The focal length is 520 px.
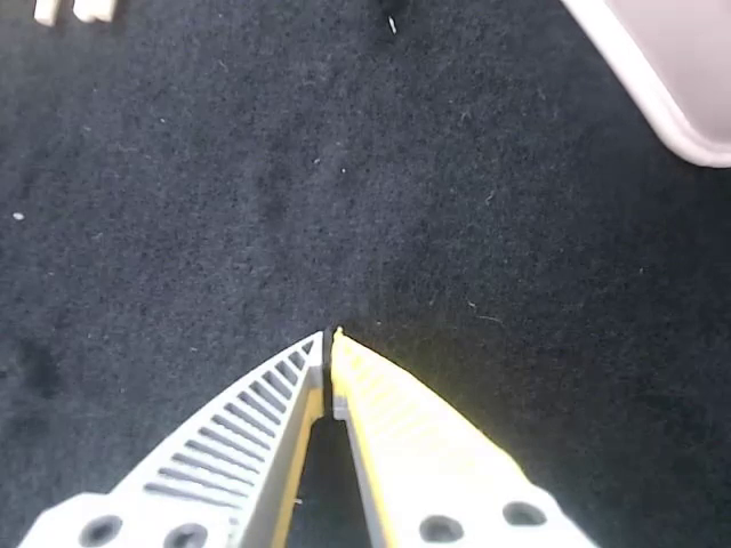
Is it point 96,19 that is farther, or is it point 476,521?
point 96,19

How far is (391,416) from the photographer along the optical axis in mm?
95

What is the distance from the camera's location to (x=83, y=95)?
142mm

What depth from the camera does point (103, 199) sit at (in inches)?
5.52

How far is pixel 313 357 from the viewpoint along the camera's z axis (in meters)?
0.117

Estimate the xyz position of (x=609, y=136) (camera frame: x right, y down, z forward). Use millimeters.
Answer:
(70, -36, 142)

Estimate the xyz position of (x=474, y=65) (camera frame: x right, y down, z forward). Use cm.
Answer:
(3.3, -5.5, 14.3)

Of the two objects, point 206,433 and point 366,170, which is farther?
point 366,170

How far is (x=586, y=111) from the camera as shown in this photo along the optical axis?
0.142 m

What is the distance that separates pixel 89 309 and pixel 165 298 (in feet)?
0.066

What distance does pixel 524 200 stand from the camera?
140 millimetres

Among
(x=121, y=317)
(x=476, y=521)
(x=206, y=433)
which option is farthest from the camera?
(x=121, y=317)

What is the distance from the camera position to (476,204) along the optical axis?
0.460 feet

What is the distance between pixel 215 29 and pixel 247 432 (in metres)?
0.110

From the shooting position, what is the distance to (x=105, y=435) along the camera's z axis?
0.136m

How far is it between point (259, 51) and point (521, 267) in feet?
0.303

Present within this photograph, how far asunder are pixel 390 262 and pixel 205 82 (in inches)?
2.77

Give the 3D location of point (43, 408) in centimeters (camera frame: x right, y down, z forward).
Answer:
(-8.1, 3.7, 13.6)

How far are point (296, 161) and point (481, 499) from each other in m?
0.098

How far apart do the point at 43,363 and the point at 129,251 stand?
0.120ft

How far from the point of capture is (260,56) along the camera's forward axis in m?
0.143

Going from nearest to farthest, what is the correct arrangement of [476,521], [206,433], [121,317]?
[476,521] < [206,433] < [121,317]
